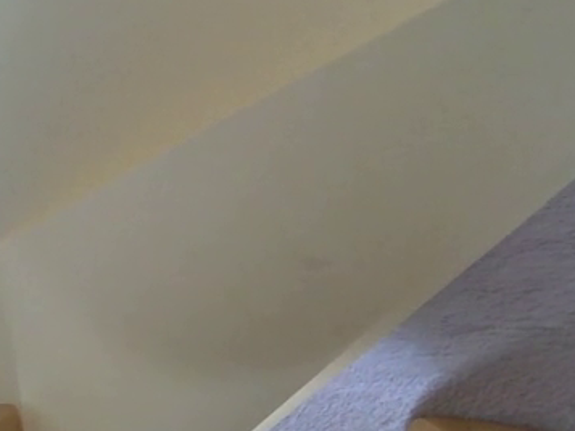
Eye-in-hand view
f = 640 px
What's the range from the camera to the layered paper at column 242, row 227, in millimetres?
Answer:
80 mm
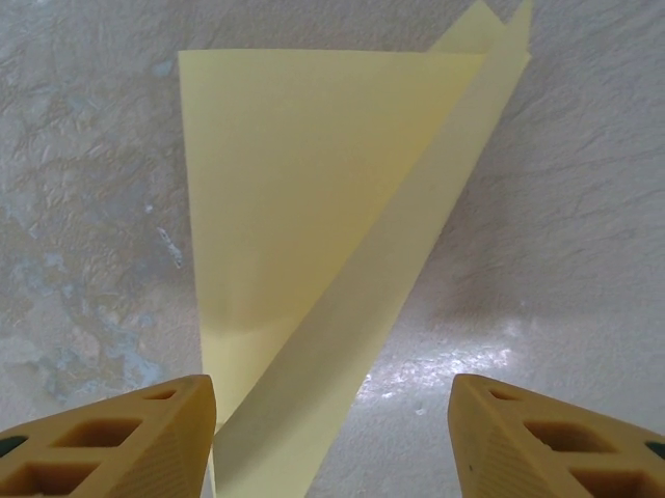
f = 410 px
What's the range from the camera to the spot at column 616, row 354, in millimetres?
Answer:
109 mm
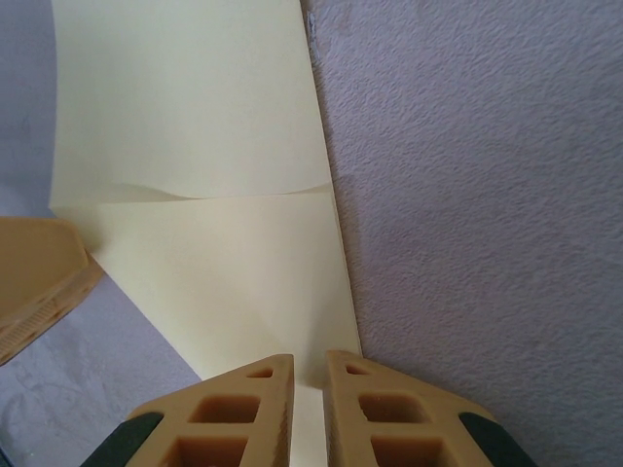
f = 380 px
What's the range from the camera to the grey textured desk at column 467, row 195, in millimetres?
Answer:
66 mm
